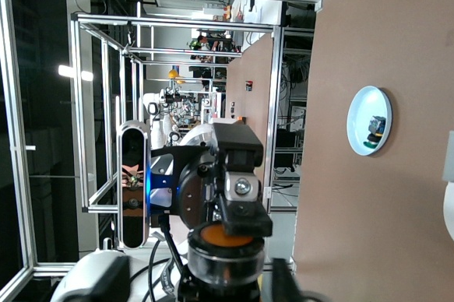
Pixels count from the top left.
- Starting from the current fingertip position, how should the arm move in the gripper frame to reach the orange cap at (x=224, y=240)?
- Right by 0.5 in; up by 1.0 in; back by 0.9 in.
